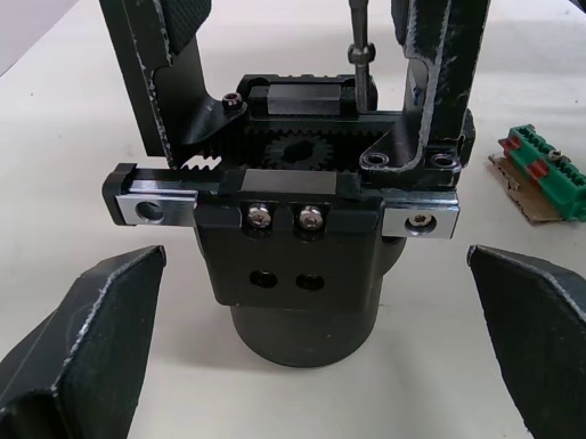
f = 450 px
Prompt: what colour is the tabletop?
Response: the tabletop is white.

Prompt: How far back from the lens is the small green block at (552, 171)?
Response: around 17.2 centimeters

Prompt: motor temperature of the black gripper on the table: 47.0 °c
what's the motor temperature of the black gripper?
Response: the black gripper's motor temperature is 47.0 °c.

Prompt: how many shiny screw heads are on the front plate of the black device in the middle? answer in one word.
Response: two

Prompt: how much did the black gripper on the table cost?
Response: i can't tell its price from a photo.

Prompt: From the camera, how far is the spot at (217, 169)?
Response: around 10.3 centimeters

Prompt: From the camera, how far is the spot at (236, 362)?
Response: around 13.3 centimeters

